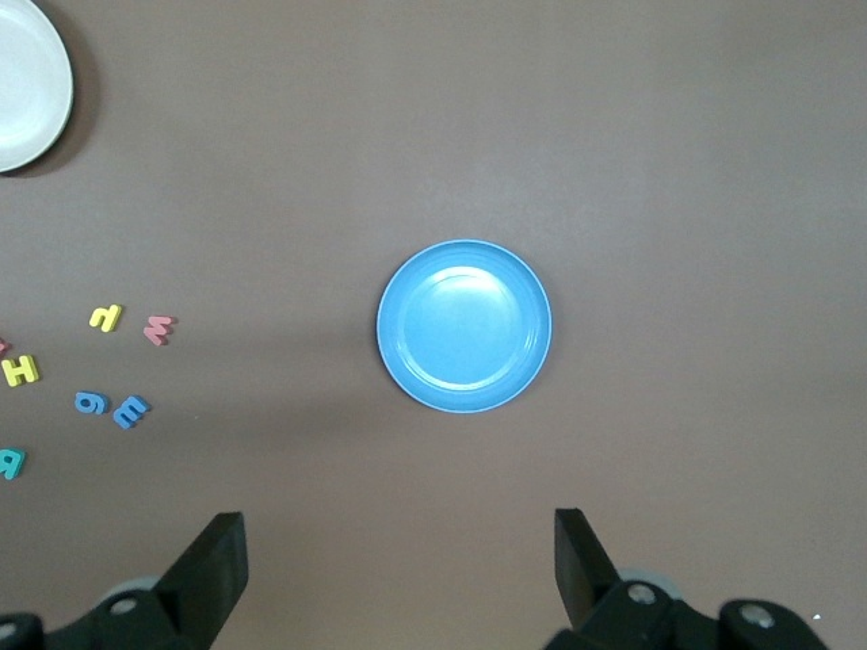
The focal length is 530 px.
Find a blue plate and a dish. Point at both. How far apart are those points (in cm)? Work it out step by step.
Blue plate: at (465, 310), depth ≈ 60.9 cm
Dish: at (34, 61), depth ≈ 56.1 cm
Gap in the image plane ≈ 53.8 cm
Depth gap = 60.9 − 56.1 = 4.8 cm
Straight-line distance = √(gap in the image plane² + depth gap²) = √(53.8² + 4.8²) = 54.0 cm
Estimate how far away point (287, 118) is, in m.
0.582
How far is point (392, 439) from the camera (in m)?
0.628
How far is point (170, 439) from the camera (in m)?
0.617
